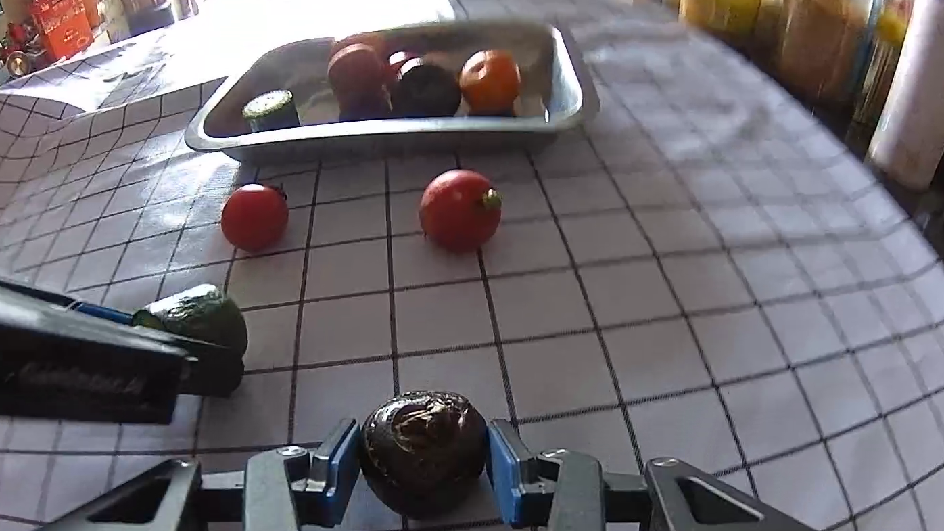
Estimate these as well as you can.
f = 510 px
### Quick one: is the dull-red round fruit at (461, 203) under 7.3 cm wide? Write 1 for yes and 0 for no.
1

### between the dull-red round fruit at (461, 203) and the dark fruit at (427, 90) which is further from camera
Tell me briefly.
The dark fruit.

